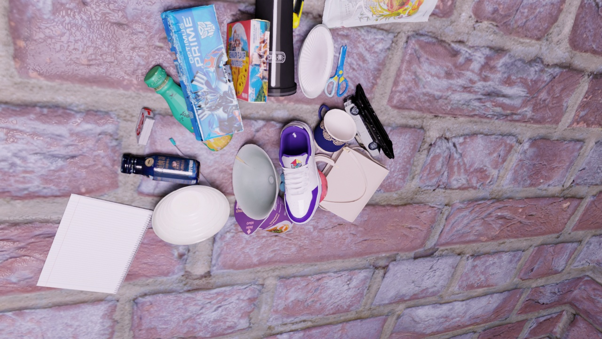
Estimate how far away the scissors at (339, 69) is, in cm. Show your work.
Opposite edges: (346, 46), (326, 95)
Physical size across the line of sight: about 12.5 cm
Size in pixels = sqrt((346 - 326)^2 + (95 - 46)^2) = 53 px
Focal length: about 430 px
Depth = focal length * physical size / size in pixels = 430 * 12.5 / 53 = 101.4 cm
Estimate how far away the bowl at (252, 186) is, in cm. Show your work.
Opposite edges: (255, 144), (255, 219)
Physical size across the line of sight: about 17.3 cm
Size in pixels = 219 - 144 = 75 px
Depth = focal length * physical size / size in pixels = 430 * 17.3 / 75 = 99.2 cm
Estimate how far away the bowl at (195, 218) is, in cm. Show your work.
Opposite edges: (152, 214), (229, 214)
Physical size across the line of sight: about 17.8 cm
Size in pixels = 229 - 152 = 77 px
Depth = focal length * physical size / size in pixels = 430 * 17.8 / 77 = 99.4 cm
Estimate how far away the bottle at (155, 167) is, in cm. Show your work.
Opposite edges: (121, 162), (199, 173)
Physical size across the line of sight: about 16.8 cm
Size in pixels = sqrt((199 - 121)^2 + (173 - 162)^2) = 79 px
Depth = focal length * physical size / size in pixels = 430 * 16.8 / 79 = 91.4 cm
